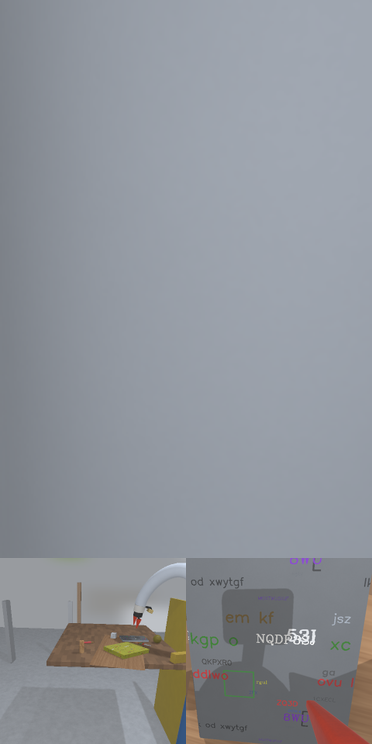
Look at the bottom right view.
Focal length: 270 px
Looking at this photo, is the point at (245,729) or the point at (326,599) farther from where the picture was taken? The point at (245,729)
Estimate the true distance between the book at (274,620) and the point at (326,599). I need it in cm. 3.8 centimetres
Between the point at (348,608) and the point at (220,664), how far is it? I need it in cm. 10.3 centimetres
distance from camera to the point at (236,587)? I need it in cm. 18.3 centimetres
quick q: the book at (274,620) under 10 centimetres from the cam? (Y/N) N
